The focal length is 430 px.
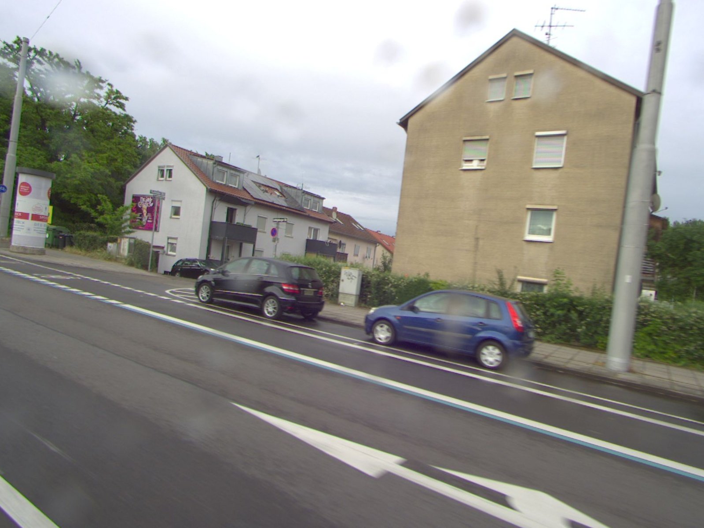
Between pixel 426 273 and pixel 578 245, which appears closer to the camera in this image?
pixel 578 245

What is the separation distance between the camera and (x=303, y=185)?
170 ft

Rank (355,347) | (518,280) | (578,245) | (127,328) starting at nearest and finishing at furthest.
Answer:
1. (127,328)
2. (355,347)
3. (578,245)
4. (518,280)

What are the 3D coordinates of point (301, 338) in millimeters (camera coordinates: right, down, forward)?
(-1098, 1585, 9597)

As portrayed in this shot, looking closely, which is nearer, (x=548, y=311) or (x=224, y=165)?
(x=548, y=311)

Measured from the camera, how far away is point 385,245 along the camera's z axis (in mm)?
65010

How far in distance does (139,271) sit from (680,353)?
23.6 metres

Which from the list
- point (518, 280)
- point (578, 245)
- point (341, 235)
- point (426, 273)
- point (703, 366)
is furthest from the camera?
point (341, 235)

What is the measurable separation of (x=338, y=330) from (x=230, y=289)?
3361 mm

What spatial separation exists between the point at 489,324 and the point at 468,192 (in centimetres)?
1045

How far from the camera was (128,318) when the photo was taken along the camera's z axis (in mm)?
9429

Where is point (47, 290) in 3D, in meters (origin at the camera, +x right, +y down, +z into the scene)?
(-8.07, 0.68, 12.00)

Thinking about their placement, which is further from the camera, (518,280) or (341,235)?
(341,235)

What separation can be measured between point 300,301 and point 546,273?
9606 mm

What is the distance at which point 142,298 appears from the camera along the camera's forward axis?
12759mm

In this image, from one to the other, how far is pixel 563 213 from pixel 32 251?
25430 millimetres

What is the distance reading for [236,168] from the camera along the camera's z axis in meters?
40.0

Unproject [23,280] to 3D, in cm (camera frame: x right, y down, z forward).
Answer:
(-973, 48, 1343)

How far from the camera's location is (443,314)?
9.18 meters

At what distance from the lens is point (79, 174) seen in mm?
33393

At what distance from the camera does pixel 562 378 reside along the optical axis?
8.77 meters

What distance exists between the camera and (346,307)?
16513 mm

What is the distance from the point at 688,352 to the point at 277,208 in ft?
102
